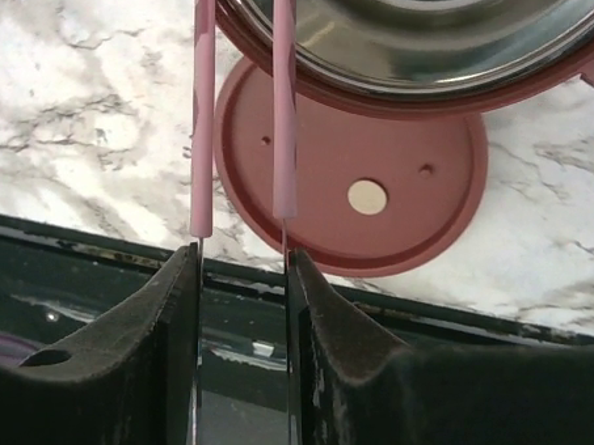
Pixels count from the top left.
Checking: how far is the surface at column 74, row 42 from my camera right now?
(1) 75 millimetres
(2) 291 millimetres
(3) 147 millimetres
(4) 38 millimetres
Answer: 2
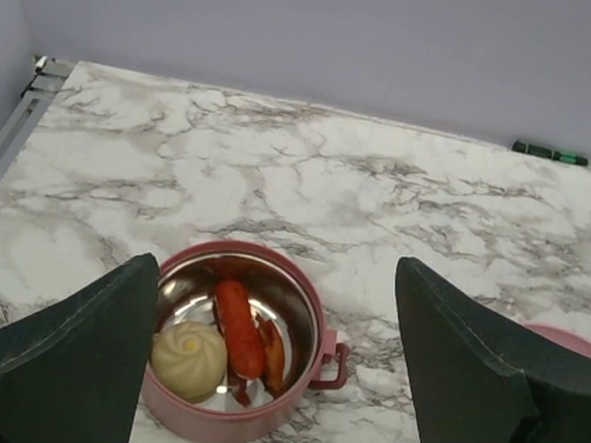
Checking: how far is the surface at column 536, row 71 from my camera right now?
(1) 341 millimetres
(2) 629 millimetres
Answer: 2
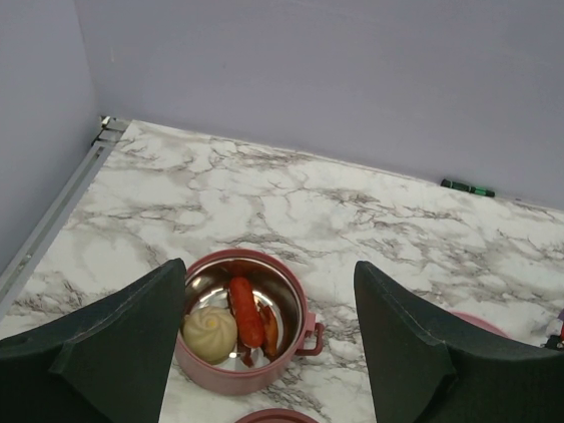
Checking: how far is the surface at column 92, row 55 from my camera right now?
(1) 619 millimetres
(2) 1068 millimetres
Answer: 1
